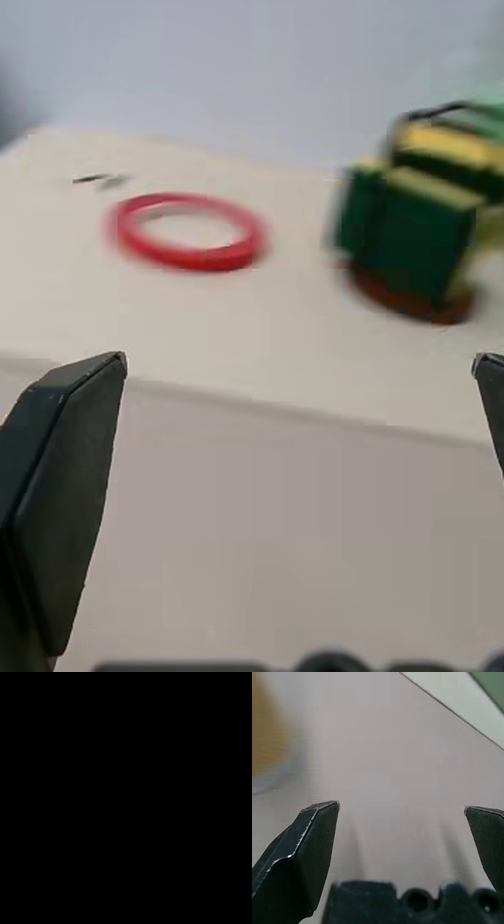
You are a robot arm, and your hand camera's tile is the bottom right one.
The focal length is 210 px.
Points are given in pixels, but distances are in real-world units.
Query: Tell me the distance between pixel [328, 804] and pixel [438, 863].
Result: ~10.0 centimetres
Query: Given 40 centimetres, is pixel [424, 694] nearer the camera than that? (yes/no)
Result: yes
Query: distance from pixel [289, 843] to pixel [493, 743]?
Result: ~24.1 centimetres
